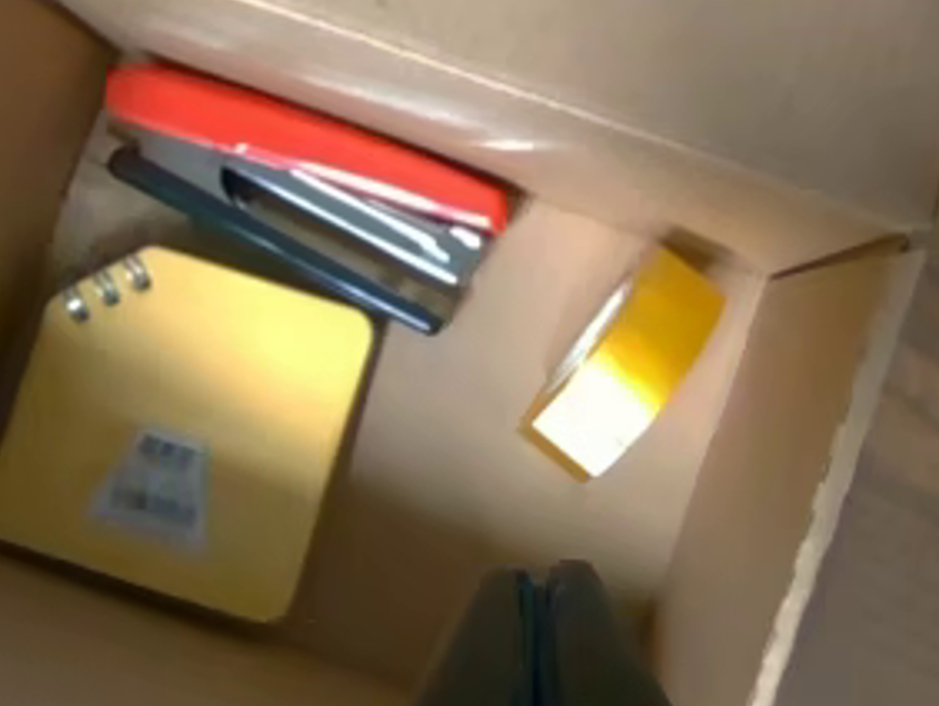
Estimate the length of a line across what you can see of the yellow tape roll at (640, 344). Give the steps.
Actual size ≈ 5.2 cm
Edge pixels: (557, 457), (697, 271)
Size in the image = sqrt((697 - 557)^2 + (457 - 271)^2) = 233 px
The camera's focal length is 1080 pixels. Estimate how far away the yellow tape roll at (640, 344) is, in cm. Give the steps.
Distance = focal length * actual size / size in the image = 1080 * 5.2 / 233 = 24.1 cm
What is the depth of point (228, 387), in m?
0.266
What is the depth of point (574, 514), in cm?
27.7
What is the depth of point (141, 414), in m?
0.266
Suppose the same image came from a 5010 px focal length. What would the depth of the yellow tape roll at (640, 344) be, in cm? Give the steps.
Distance = focal length * actual size / size in the image = 5010 * 5.2 / 233 = 111.8 cm
